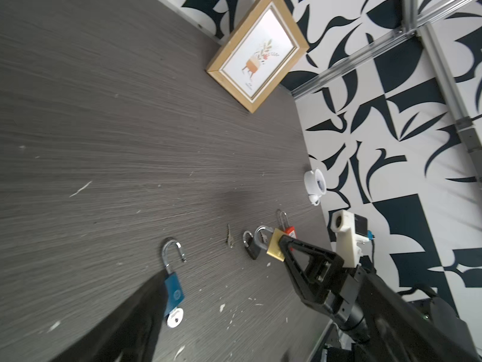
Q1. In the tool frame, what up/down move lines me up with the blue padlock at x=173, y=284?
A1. 14.1 cm down

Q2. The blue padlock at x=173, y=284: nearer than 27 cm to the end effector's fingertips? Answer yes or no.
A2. yes

